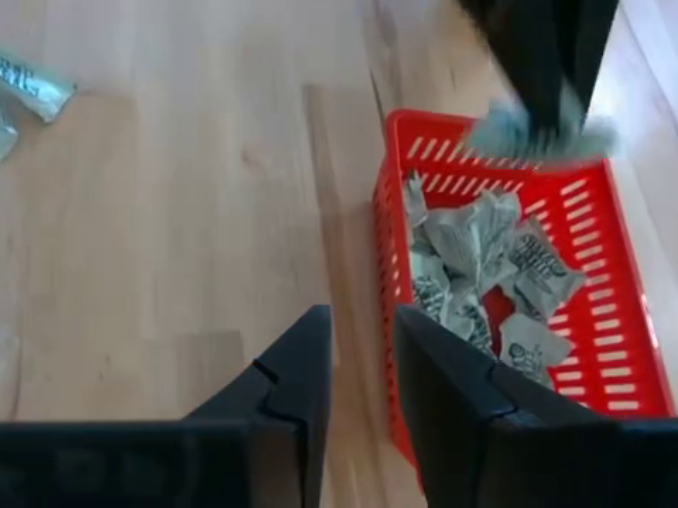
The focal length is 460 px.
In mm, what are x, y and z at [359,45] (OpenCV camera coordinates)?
(12, -126, 278)

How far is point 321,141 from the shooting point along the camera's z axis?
0.249 meters

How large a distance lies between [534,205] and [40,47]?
0.878ft

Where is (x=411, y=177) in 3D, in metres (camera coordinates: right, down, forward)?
(0.035, -0.037, 0.225)

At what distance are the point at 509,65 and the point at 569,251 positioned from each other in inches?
5.02

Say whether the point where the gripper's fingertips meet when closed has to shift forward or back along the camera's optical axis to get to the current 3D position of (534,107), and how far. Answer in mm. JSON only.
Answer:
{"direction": "forward", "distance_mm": 26}

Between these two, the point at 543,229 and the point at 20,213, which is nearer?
the point at 20,213

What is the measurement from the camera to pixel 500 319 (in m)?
0.229

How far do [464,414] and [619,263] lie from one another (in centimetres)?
17.7

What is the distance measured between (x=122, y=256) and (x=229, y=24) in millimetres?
147

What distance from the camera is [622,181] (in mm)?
300

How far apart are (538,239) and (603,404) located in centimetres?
8.3

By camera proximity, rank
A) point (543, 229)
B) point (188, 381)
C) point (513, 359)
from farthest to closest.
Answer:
point (543, 229) → point (513, 359) → point (188, 381)

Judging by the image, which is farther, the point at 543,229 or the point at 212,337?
the point at 543,229

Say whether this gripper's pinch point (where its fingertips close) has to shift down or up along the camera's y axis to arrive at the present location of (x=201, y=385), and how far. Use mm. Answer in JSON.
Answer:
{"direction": "down", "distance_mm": 38}

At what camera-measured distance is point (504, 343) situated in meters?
0.220

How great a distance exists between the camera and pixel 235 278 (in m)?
0.212

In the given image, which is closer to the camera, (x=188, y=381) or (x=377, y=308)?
(x=188, y=381)

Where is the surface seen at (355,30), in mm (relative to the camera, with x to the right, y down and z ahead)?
(10, -138, 282)

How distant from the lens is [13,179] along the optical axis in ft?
0.654

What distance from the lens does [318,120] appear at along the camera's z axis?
0.253 m

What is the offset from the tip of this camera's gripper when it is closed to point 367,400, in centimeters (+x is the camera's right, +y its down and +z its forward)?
(0.5, 4.8, 10.0)

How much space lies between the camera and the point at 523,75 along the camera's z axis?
5.23 inches

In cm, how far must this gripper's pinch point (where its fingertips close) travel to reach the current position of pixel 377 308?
11.7

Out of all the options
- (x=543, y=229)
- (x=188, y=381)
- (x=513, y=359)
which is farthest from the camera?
(x=543, y=229)

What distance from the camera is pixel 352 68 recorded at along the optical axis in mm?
271

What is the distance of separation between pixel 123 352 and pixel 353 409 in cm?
10.2
